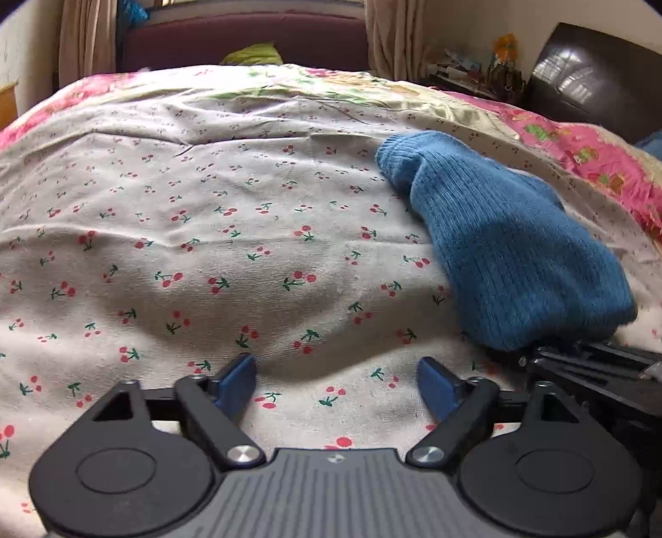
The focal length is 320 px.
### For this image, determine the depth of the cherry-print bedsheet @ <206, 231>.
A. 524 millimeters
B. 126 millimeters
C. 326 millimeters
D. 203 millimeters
D

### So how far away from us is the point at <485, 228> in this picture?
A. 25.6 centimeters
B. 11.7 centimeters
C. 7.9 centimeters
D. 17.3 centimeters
D

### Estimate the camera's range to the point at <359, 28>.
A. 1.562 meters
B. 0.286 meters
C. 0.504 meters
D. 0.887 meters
A

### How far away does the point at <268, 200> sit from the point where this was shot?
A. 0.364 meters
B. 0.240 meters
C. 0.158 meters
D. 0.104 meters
B

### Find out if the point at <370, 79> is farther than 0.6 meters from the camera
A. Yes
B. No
A

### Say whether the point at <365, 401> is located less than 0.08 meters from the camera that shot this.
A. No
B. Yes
A

